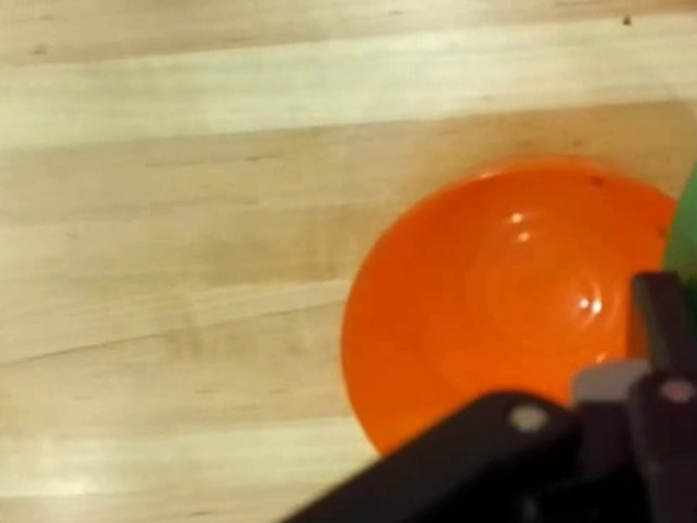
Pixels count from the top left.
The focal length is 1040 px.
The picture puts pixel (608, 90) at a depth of 12.2 inches.
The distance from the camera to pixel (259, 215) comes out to 13.8 inches.
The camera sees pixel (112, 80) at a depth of 13.4 inches.
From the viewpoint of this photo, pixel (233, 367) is 14.8 inches away.
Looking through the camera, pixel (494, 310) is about 13.5 inches away.
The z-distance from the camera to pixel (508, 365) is 13.7 inches.
